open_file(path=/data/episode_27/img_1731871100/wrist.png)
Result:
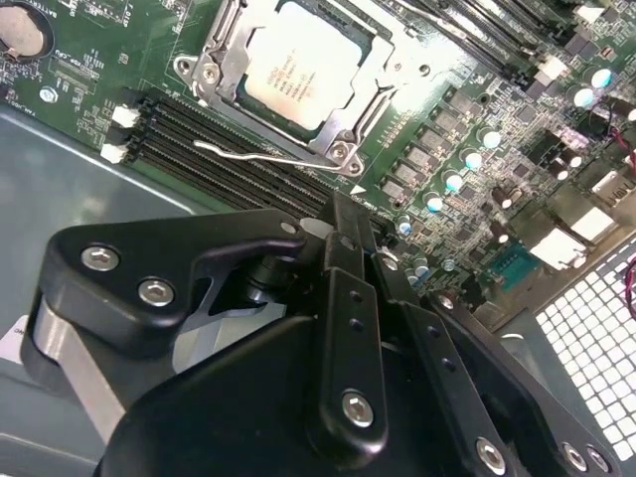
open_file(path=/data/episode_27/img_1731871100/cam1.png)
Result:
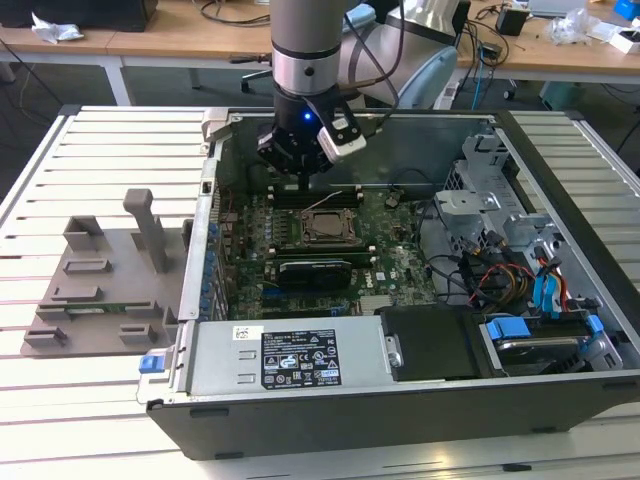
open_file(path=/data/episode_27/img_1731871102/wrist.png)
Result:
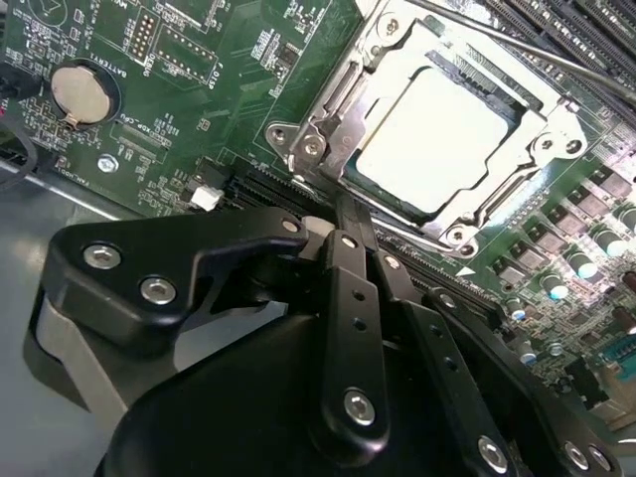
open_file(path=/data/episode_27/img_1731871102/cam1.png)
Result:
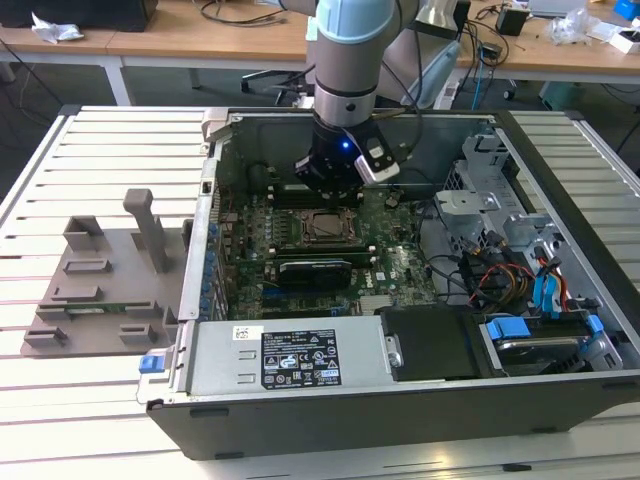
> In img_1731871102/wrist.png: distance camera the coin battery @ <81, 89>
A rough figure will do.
Looks like 14cm.
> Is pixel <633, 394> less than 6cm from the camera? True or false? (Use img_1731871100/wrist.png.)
false
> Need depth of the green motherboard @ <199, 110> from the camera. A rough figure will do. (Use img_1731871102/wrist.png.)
15cm.
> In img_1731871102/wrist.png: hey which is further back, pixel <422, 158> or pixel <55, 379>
I'd go with pixel <422, 158>.
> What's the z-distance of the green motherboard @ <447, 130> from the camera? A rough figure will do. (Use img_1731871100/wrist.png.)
The camera is 19cm from the green motherboard @ <447, 130>.
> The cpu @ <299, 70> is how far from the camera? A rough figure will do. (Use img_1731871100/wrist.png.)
Roughly 17cm from the viewpoint.
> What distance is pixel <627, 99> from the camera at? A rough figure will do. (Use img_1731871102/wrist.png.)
13cm or so.
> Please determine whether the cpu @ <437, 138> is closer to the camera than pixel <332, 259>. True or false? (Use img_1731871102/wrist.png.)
false
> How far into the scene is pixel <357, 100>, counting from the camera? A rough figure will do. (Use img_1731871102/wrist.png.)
I'd say 13cm.
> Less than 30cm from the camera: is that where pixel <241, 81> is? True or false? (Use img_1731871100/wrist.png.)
true
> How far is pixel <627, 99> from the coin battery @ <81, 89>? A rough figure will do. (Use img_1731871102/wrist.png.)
I'd say 19cm.
